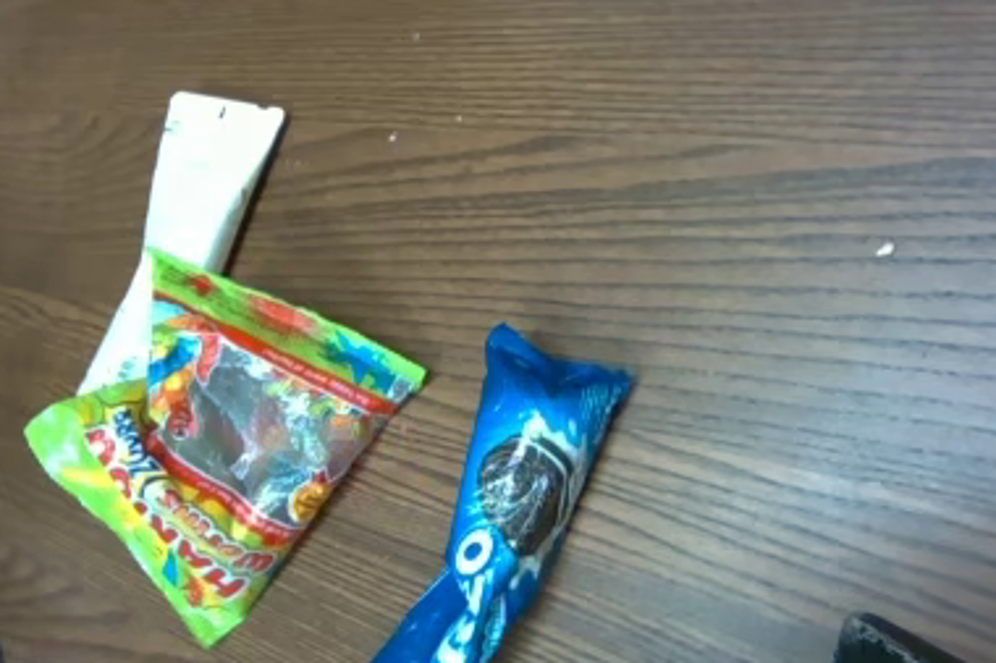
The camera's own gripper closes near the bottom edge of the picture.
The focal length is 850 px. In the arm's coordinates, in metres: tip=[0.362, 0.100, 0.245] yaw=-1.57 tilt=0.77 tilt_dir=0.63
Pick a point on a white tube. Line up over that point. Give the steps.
White tube: at (218, 129)
Where the gripper would land: (755, 546)
Error right in the image: about -0.265 m
Error up in the image: about 0.216 m
Image right, in the arm's axes = (cos(yaw), sin(yaw)) = (cos(-1.57), sin(-1.57)) = (0.001, -1.000)
Image up, in the arm's axes = (-sin(yaw), cos(yaw)) = (1.000, 0.001)
Move = error right * image right + error up * image up = -0.265 * (0.001, -1.000) + 0.216 * (1.000, 0.001) = (0.216, 0.265) m
Goal = tip + move = (0.362, 0.100) + (0.216, 0.265) = (0.578, 0.365) m
Length of the move = sqrt(0.216^2 + 0.265^2) = 0.342 m
Lined up already (within 0.02 m)? 0.342 >= 0.02, so no
